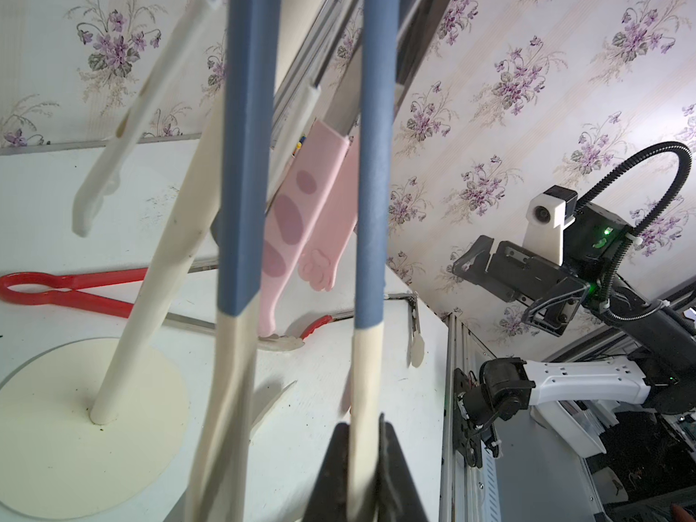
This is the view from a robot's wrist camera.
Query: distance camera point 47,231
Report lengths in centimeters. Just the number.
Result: 35.4
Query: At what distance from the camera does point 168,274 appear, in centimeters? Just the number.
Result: 16.5
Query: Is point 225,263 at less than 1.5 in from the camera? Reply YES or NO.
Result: NO
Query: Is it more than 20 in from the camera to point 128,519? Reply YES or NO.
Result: NO
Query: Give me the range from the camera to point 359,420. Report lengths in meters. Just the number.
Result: 0.069
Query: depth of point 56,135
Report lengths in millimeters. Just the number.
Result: 447
